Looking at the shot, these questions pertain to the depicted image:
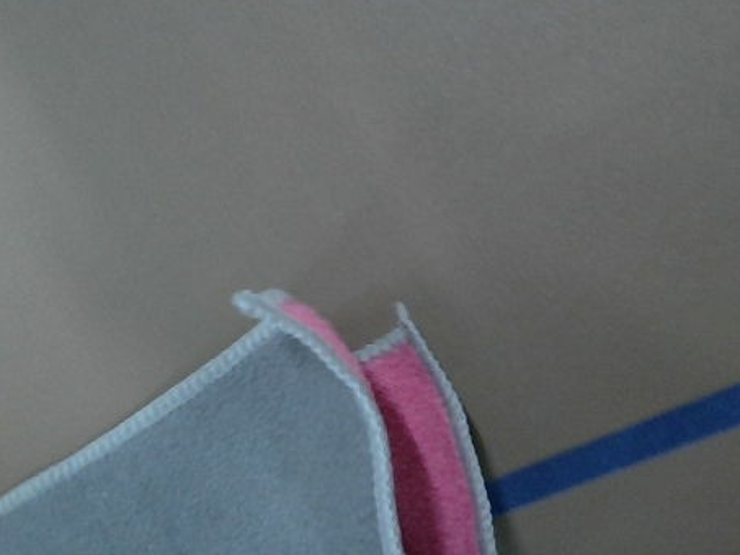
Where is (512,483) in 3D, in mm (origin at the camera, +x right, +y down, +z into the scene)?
(38, 56, 207)

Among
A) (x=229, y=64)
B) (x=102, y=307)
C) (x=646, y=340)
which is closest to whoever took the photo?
(x=646, y=340)

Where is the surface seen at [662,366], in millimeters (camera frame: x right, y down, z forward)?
(73, 22, 191)

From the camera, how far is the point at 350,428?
0.717 ft

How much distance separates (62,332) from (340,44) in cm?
12.8

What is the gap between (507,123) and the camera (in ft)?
0.636

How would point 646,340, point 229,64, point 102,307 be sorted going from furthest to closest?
point 102,307 > point 229,64 > point 646,340

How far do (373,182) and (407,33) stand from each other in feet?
0.131

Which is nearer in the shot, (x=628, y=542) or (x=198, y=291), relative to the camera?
(x=628, y=542)

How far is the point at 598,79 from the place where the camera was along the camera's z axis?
186 millimetres

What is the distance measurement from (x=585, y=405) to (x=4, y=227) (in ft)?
0.617

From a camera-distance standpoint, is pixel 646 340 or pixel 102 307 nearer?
pixel 646 340

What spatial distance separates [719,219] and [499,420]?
7.5cm

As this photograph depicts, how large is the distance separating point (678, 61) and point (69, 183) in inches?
6.99

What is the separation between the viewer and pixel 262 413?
0.225 meters

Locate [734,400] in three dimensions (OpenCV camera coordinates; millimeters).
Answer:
(89, 30, 188)

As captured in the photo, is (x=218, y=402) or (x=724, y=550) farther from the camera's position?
(x=218, y=402)

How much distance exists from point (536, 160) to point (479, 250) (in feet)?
0.090

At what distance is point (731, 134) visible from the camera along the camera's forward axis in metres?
0.180

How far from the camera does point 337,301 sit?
21.4 centimetres

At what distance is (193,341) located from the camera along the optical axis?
0.751ft

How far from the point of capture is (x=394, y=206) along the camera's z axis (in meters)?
0.205

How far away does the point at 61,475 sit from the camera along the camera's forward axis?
0.248 metres
